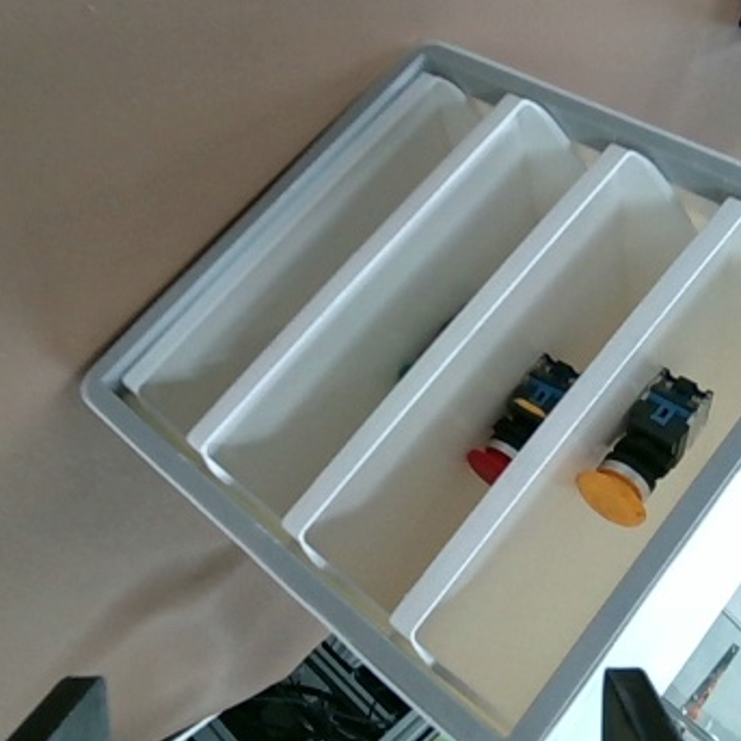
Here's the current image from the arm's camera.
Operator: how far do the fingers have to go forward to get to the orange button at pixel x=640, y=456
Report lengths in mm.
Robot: About 259 millimetres
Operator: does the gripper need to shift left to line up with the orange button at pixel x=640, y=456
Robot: No
